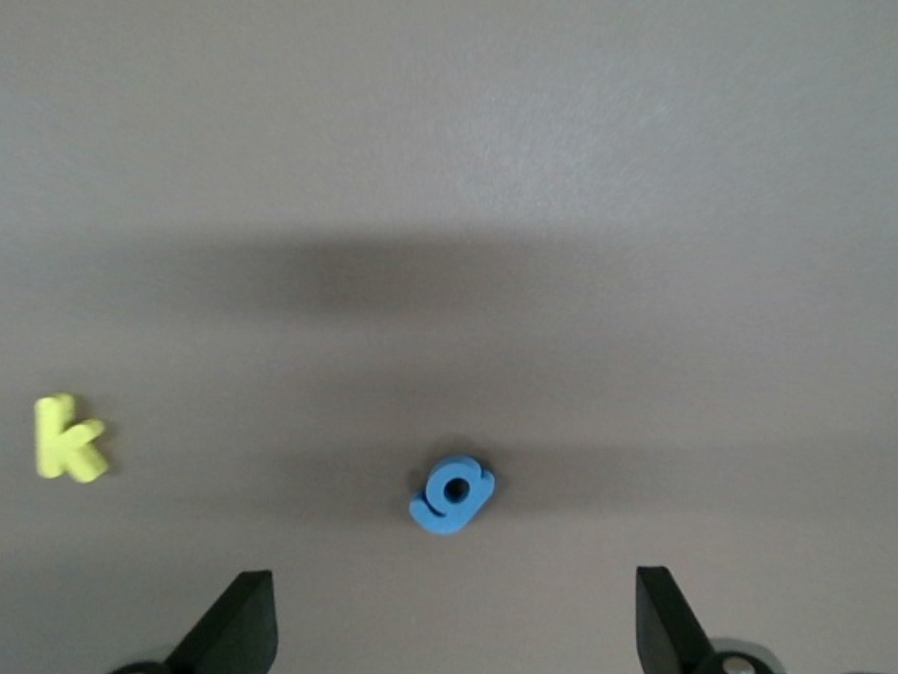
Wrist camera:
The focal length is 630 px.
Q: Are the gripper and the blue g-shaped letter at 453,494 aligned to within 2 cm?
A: yes
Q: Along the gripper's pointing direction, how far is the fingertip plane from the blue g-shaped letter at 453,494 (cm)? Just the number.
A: 9.1
